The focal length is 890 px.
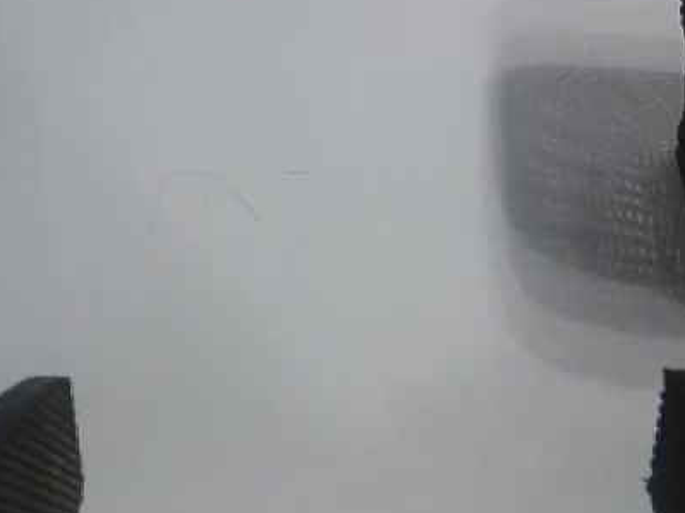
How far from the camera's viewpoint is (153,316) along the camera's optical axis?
40.6 cm

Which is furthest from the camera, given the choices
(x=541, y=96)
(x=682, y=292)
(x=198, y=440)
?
(x=541, y=96)

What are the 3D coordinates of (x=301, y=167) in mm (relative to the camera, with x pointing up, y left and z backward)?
(47, 22, -466)

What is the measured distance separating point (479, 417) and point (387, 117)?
0.609ft

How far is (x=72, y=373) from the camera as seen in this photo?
0.39 meters

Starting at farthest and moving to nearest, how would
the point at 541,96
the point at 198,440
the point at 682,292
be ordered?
1. the point at 541,96
2. the point at 682,292
3. the point at 198,440

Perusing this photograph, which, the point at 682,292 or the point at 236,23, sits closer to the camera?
the point at 682,292

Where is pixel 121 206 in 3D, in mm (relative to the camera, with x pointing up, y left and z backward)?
(25, 109, -443)

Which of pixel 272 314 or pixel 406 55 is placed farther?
pixel 406 55

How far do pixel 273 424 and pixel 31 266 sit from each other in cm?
13.9

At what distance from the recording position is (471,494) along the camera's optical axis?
1.191ft

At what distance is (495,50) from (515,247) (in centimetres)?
15.0

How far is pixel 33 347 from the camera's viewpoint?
0.39 meters

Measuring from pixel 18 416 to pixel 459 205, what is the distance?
367 millimetres

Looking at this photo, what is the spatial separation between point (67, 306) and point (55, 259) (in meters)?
0.03

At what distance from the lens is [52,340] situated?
1.300 ft

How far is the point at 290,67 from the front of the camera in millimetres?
511

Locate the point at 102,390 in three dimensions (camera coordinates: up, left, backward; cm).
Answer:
(-5.7, 10.1, -38.3)

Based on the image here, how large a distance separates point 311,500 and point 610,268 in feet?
0.61

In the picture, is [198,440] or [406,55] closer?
[198,440]

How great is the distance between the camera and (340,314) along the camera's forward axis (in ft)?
1.35

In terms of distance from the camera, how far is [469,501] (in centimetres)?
36.1

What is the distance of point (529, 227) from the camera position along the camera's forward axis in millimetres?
449
